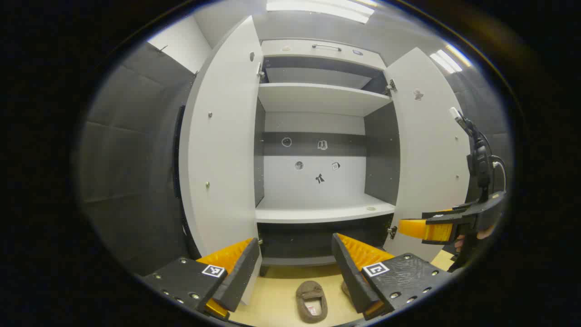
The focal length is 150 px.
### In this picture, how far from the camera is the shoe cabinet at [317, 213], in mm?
It's about 393 mm away.

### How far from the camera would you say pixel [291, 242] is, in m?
Close to 0.52 m.

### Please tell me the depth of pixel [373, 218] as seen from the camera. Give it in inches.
About 20 in from the camera.

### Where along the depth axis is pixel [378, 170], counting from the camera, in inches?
The camera is 21 in from pixel [378, 170].

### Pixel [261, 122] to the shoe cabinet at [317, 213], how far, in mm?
I'd say 433 mm.

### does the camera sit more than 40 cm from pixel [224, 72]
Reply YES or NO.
NO

